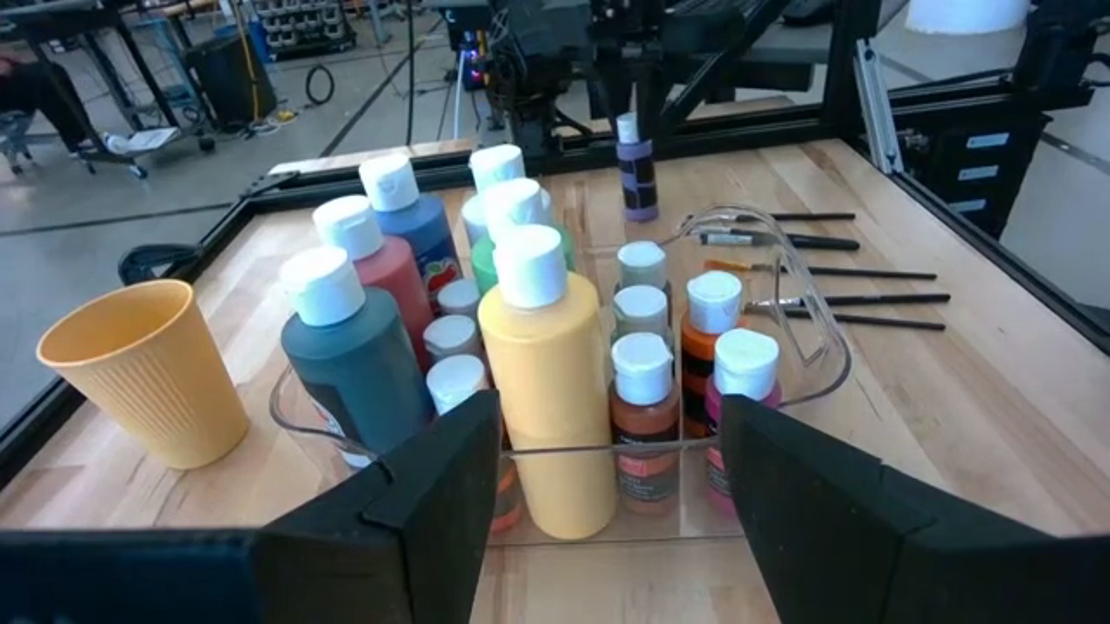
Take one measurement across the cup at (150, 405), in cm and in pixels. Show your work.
True span ≈ 11.7 cm
Endpoints: (104, 297), (177, 467)
Span in pixels = sqrt((177 - 104)^2 + (467 - 297)^2) = 185 px
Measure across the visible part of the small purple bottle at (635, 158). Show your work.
True span ≈ 10.5 cm
Endpoints: (630, 112), (642, 221)
Span in pixels = sqrt((642 - 630)^2 + (221 - 112)^2) = 110 px
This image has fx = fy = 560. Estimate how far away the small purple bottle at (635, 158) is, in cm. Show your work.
Depth = focal length * true span / span in pixels = 560 * 10.5 / 110 = 53.5 cm
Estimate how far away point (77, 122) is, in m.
3.406
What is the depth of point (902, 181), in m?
0.560
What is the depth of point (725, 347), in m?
0.246
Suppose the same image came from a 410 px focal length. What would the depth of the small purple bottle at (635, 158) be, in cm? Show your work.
Depth = focal length * true span / span in pixels = 410 * 10.5 / 110 = 39.1 cm
